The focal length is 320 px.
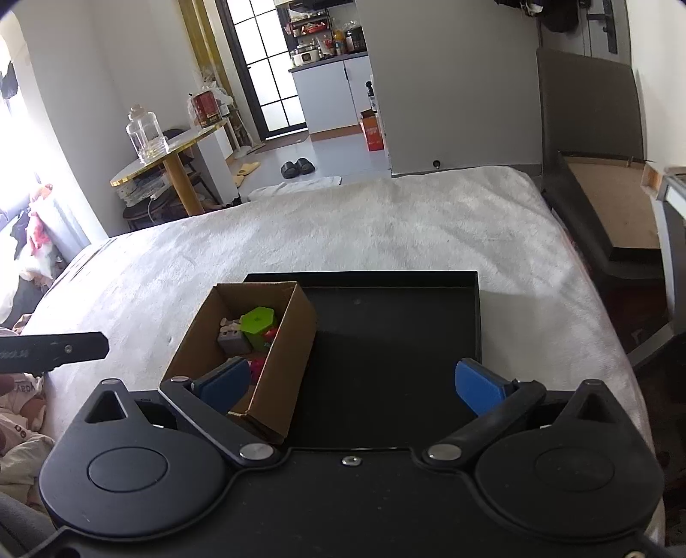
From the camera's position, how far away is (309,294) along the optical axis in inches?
21.67

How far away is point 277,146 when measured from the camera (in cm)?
306.0

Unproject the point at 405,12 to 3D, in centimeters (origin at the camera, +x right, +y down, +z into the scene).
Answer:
(25.9, -131.2, 112.5)

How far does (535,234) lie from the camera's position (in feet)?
1.741

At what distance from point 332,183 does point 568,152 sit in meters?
1.542

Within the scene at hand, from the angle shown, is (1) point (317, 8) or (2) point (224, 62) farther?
(2) point (224, 62)

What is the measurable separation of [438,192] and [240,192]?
194.0 centimetres

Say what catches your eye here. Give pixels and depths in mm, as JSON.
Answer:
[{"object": "dark framed board", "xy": [600, 215], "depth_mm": 485}, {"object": "box", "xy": [292, 344], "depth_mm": 389}, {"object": "tray", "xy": [395, 344], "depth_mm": 437}]

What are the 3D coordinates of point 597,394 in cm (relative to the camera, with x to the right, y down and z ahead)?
(6.9, 3.2, 6.6)

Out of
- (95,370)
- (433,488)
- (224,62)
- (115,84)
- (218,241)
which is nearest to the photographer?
(433,488)

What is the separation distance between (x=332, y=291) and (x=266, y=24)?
339.6 centimetres

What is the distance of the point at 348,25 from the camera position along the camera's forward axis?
2.326 meters

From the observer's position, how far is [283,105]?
307.9cm

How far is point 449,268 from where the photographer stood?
1.759ft

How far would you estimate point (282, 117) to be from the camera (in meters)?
3.187

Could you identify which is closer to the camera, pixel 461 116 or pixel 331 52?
pixel 461 116

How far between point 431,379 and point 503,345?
11.0 cm

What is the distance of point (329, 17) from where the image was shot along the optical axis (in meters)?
2.324
